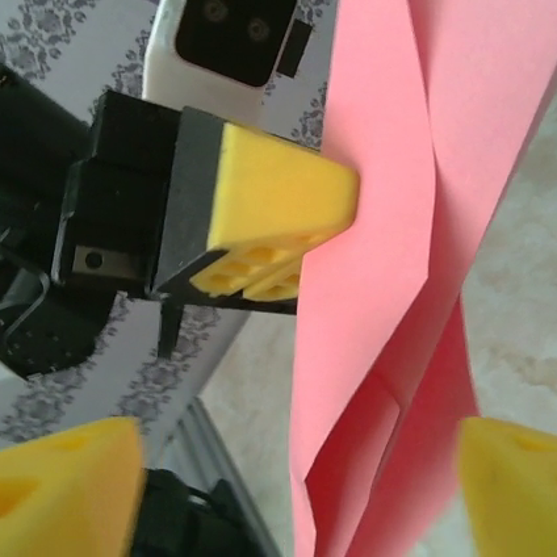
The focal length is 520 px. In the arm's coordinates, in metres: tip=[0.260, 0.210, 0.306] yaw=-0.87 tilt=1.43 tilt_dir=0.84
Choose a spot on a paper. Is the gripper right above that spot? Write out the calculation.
Paper: pixel (449, 61)
Going straight down, the gripper lands: right of the image
Gap right in the image ~ 0.057 m, ignoring height (the point only appears left of the landing spot because of the viewpoint)
Gap up in the image ~ 0.043 m
Image right, in the arm's axes = (cos(yaw), sin(yaw)) = (cos(-0.87), sin(-0.87)) = (0.645, -0.764)
Image up, in the arm's axes = (-sin(yaw), cos(yaw)) = (0.764, 0.645)
Move = gap right * image right + gap up * image up = 0.057 * (0.645, -0.764) + 0.043 * (0.764, 0.645) = (0.070, -0.016) m
Target = tip + move = (0.260, 0.210) + (0.070, -0.016) = (0.330, 0.194) m
Distance to move = sqrt(0.070**2 + (-0.016)**2) = 0.072 m
Lined up (within 0.02 m)? 0.072 >= 0.02, so no
